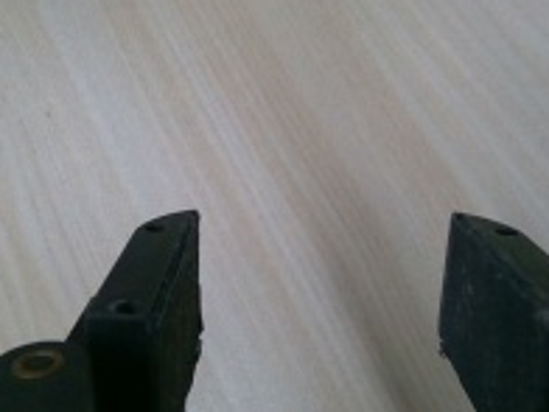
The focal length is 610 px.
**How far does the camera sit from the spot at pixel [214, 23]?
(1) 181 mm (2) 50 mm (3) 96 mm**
(1)

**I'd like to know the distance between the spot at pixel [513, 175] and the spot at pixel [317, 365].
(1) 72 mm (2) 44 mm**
(1)

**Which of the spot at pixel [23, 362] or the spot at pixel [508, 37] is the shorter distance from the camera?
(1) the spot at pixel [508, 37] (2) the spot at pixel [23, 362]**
(2)

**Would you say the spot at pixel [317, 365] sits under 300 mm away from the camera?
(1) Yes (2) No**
(1)

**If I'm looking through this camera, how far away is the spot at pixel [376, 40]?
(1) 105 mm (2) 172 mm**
(2)

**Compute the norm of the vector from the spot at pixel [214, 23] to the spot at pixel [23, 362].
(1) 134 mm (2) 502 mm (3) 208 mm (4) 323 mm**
(1)

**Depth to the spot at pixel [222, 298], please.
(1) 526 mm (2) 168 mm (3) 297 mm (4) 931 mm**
(2)

